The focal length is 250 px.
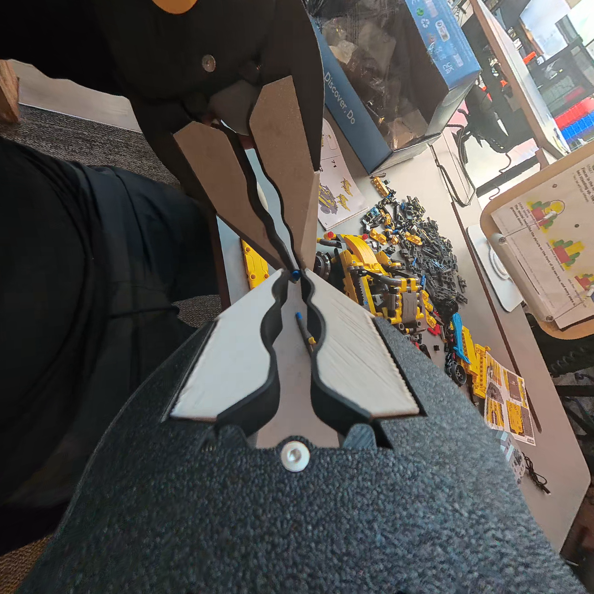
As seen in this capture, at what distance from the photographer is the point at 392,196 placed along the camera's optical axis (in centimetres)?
46.8

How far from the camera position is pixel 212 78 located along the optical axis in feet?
0.361

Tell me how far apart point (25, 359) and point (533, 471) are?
0.712 metres

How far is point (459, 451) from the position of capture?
0.056 metres

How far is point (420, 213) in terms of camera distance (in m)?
0.508

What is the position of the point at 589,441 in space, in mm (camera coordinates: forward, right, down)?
(1906, 2239, 1106)

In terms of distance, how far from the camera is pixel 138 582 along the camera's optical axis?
0.037m

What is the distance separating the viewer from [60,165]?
29.3cm

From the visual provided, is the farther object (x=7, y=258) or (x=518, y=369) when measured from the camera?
(x=518, y=369)

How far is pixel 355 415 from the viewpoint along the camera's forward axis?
0.214ft

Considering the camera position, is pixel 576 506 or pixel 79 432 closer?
pixel 79 432

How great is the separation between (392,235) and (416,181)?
216mm

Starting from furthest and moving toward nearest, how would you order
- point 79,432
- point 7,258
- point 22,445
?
point 79,432
point 22,445
point 7,258

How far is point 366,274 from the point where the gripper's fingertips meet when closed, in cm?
15.0

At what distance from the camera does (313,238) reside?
148mm

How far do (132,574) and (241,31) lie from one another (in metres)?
0.163

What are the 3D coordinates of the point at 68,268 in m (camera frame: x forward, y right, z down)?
(0.220, -0.202, -0.026)

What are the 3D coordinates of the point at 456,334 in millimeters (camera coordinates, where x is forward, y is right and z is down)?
(440, 282, 66)

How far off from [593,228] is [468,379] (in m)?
0.366

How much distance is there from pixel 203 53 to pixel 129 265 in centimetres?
26.2

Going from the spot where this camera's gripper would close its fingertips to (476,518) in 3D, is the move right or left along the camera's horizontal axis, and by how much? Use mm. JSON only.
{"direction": "right", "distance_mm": 32}

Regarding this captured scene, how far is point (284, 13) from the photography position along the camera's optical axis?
0.101 metres

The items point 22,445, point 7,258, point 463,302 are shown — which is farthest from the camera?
point 463,302

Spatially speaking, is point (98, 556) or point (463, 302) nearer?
point (98, 556)

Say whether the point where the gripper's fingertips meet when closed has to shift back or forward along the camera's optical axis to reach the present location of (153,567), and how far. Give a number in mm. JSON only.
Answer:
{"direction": "back", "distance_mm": 115}

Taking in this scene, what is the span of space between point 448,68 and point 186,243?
42.8 cm

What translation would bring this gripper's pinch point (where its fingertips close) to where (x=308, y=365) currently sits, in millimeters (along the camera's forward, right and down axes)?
(131, 14, 92)
